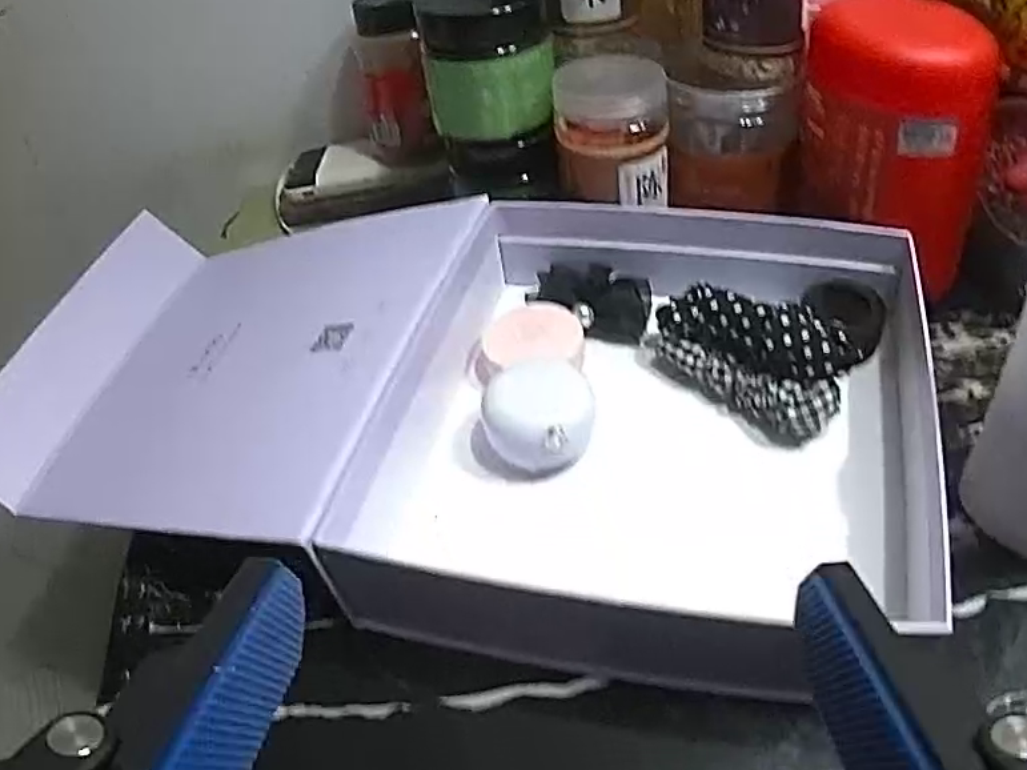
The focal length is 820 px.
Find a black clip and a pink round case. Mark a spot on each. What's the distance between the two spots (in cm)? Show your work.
Black clip: at (593, 296), depth ≈ 41.9 cm
Pink round case: at (533, 339), depth ≈ 40.3 cm
Gap in the image plane ≈ 3.7 cm
Depth gap = 41.9 - 40.3 = 1.6 cm
Distance = √(gap in the image plane² + depth gap²) = √(3.7² + 1.6²) = 4.0 cm
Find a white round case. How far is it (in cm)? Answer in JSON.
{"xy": [536, 422], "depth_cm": 35.0}
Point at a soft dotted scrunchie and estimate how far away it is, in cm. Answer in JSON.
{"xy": [753, 345], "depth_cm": 36.7}
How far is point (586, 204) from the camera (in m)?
0.419
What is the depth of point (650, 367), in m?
0.410
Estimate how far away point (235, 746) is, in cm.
8.4
